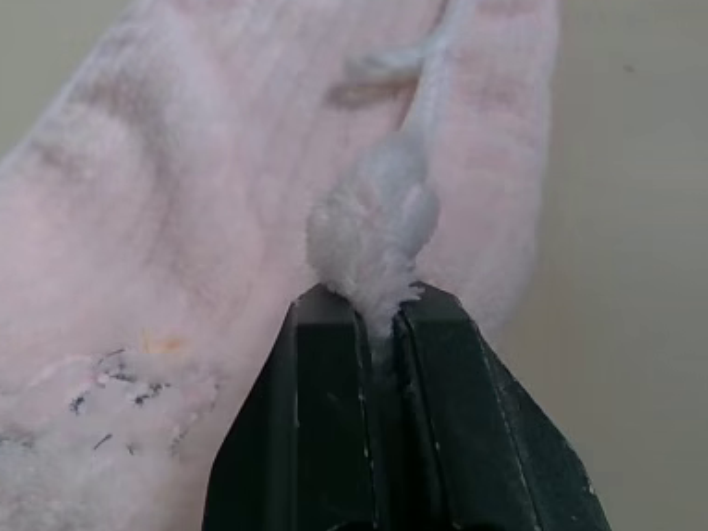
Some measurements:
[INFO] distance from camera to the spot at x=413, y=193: 9.4 centimeters
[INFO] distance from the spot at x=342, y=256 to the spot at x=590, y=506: 3.6 centimeters
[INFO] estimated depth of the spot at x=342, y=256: 8.4 centimeters
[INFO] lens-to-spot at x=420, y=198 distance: 9.6 centimeters
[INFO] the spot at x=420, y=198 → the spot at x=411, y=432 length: 3.7 centimeters
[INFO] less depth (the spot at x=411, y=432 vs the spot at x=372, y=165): the spot at x=411, y=432
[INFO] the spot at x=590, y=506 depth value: 6.4 centimeters
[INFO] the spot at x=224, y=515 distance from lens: 6.1 centimeters
